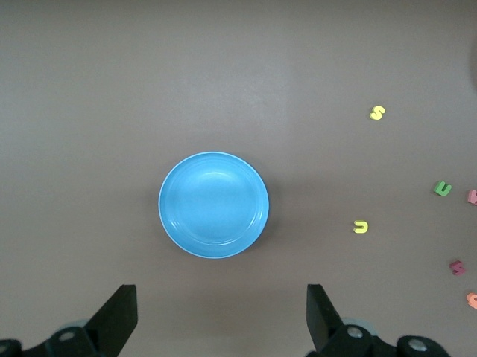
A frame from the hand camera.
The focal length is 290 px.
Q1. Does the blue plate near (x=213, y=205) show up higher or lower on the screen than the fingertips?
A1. Higher.

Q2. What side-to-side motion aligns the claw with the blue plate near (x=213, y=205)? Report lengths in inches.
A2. Left 1.6 in.

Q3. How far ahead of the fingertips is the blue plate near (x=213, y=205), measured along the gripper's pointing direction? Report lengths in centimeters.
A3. 37.5 cm.

